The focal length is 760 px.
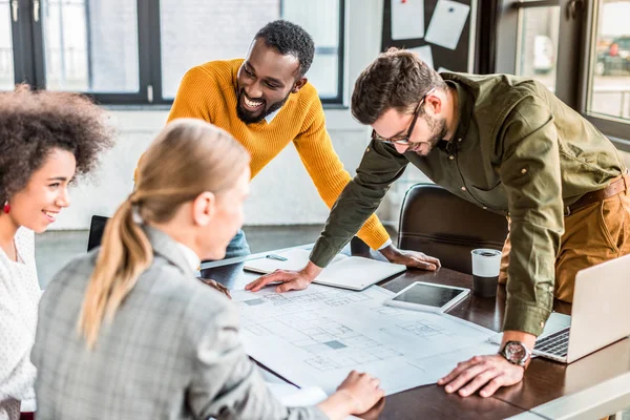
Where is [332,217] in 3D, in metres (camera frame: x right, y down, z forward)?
(0.05, 0.02, 2.15)

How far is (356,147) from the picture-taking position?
5.48m

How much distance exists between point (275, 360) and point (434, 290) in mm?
599

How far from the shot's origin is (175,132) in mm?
1091

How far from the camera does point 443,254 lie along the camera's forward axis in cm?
258

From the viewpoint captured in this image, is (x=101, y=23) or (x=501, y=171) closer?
(x=501, y=171)

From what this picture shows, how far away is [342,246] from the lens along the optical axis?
214 centimetres

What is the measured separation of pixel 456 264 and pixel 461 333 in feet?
2.95

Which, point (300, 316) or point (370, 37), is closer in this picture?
point (300, 316)

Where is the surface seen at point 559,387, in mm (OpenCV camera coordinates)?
(457, 334, 1433)

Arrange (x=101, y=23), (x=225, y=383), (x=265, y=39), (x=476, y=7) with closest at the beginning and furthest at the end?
(x=225, y=383) → (x=265, y=39) → (x=476, y=7) → (x=101, y=23)

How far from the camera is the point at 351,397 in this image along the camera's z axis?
4.33ft

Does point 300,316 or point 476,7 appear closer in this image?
point 300,316

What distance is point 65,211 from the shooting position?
540cm

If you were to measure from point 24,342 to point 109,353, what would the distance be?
1.70 ft

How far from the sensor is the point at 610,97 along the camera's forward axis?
371cm

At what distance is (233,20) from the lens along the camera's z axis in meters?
5.40

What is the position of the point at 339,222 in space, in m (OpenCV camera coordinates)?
(0.07, 0.03, 2.13)

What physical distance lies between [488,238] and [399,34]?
2.65 metres

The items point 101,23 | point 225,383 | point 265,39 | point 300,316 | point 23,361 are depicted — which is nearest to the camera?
point 225,383

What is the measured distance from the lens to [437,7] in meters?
4.65

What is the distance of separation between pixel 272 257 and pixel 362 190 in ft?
1.20

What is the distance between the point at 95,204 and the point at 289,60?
3426mm
